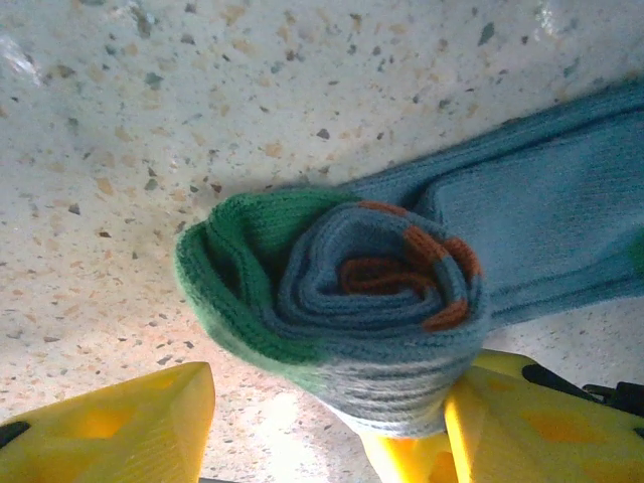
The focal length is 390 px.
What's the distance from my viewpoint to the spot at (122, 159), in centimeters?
7.8 centimeters.
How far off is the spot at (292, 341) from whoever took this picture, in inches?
2.9 inches.
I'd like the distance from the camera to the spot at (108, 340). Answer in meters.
0.111 meters.
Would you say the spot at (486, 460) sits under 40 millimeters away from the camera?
No.
